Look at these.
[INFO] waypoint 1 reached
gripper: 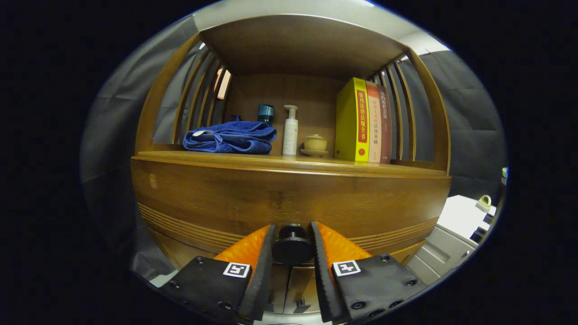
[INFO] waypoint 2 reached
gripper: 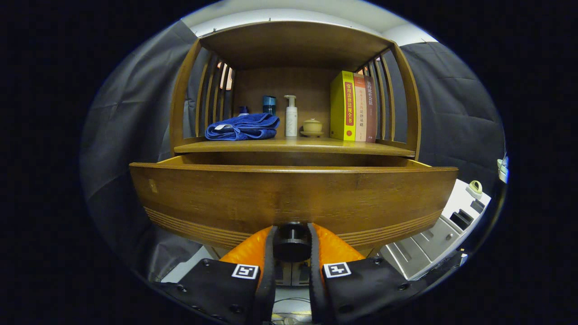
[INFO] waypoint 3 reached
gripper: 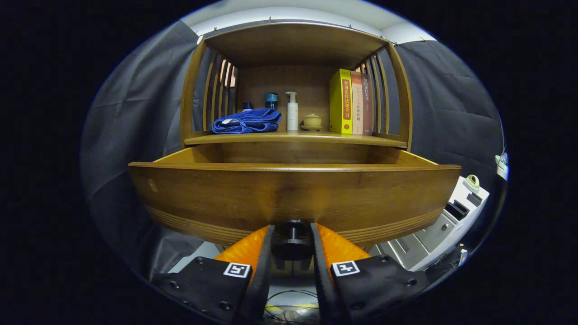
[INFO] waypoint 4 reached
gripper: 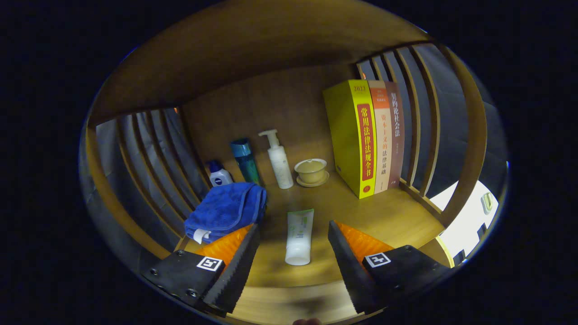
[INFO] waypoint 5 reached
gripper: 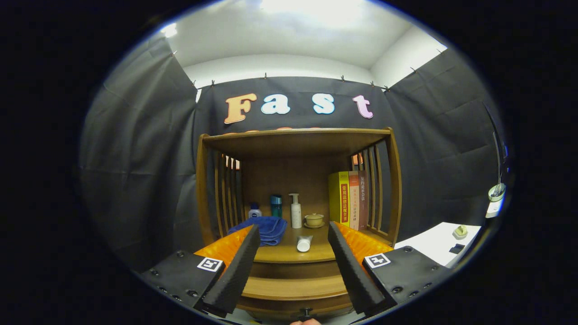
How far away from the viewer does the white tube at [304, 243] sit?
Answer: ~45.6 cm
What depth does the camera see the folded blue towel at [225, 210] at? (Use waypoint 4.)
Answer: ~33.4 cm
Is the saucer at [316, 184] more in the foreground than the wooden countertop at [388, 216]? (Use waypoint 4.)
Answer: No
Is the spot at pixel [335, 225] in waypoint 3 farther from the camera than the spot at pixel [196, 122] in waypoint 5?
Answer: No
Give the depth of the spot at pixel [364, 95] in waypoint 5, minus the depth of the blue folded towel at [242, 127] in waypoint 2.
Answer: 97.2 cm
